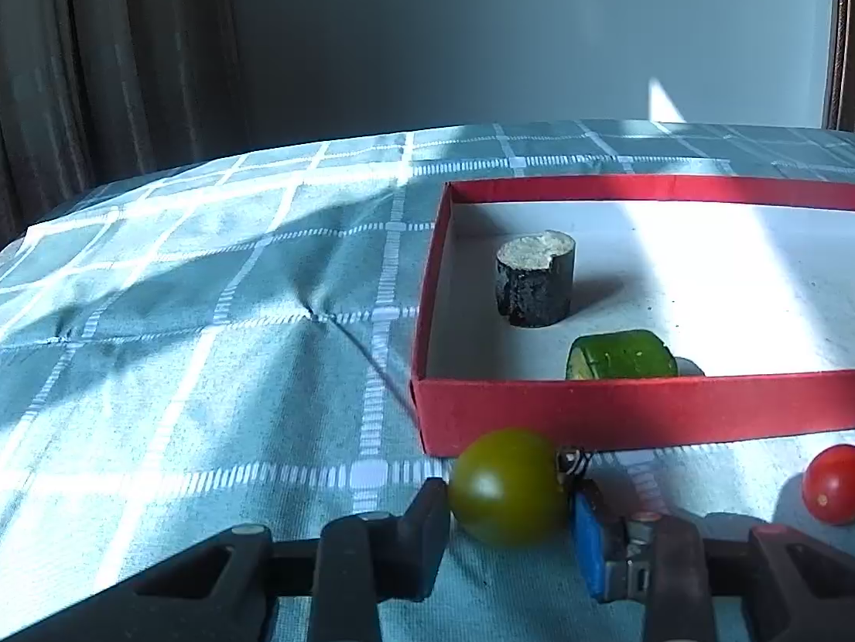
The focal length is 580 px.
Operator: To start with the leftmost of the two items in the image, which should the arm pick up, the dark cut chunk or the red cherry tomato at (839, 483)?
Robot: the dark cut chunk
Operator: If you moved straight from the lens to each object at the same pace, which trip, to the dark cut chunk or the red cherry tomato at (839, 483), would be quicker?
Robot: the red cherry tomato
Operator: Relative to the red tray at (684, 406), is steering to the right a move toward or away from it?
Robot: toward
Operator: Which piece, right or left, would the red cherry tomato at (839, 483) land in if the picture were sliced top to bottom at a point between the dark cut chunk and the red cherry tomato at (839, 483)?
Robot: right
Operator: If the red tray at (684, 406) were pushed directly toward the centre of the photo, which way would it move in the image, right or left?
Robot: left
